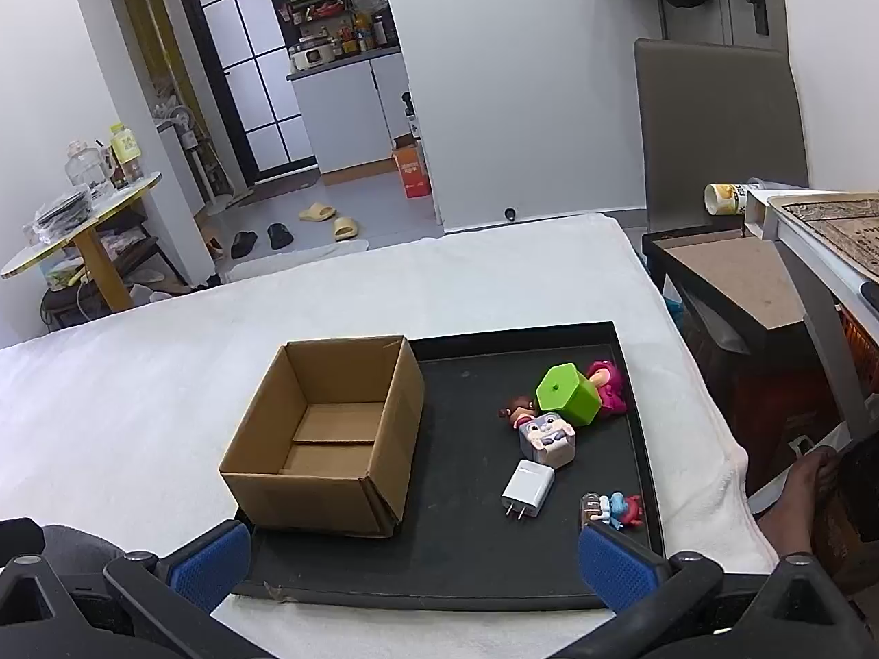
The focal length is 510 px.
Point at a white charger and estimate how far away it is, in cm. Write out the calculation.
Location: (527, 490)
Opposite edges: (515, 516), (538, 464)
Size in the image = √((538 - 515)² + (516 - 464)²) = 57 px
Real size ≈ 5.5 cm
Depth = focal length · real size / size in the image = 510 · 5.5 / 57 = 49.2 cm
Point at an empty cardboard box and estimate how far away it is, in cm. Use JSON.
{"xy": [329, 436], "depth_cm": 58.9}
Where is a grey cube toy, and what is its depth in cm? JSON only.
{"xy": [548, 442], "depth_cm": 47.6}
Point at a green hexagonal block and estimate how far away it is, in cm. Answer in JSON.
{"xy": [566, 395], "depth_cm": 49.3}
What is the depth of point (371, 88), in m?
2.483
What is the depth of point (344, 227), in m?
2.181
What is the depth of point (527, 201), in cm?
180.7
